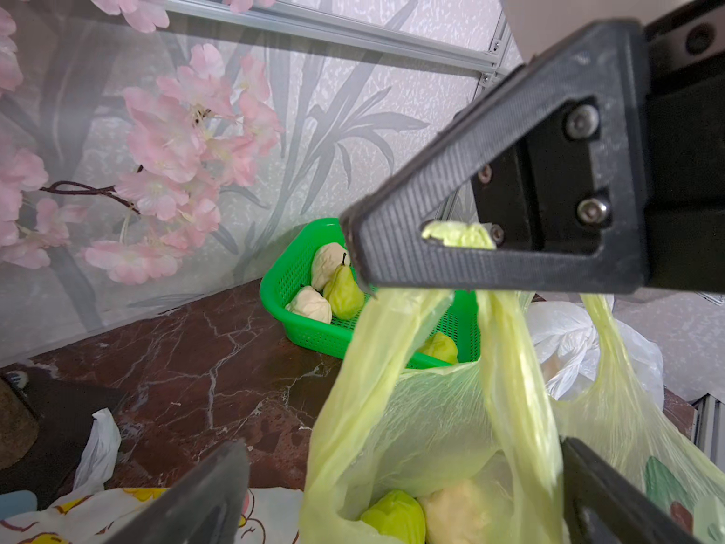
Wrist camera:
sideways offset of the pear at column 342, row 292 from fingertips (meters) ... left: 0.098
the green basket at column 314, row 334 horizontal offset from tool tip (meters) ... left: 0.125
fingertips to the pear at column 342, row 292 along approach axis (meters) ... 0.398
the green basket depth (from camera) (meters) ... 0.453
